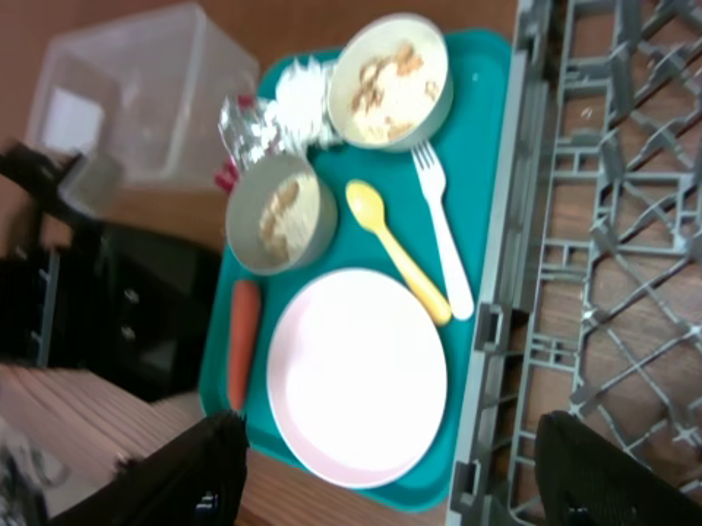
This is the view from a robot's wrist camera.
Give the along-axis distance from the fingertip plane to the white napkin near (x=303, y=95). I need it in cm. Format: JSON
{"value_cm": 41.2}
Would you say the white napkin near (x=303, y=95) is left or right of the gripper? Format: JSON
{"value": "left"}
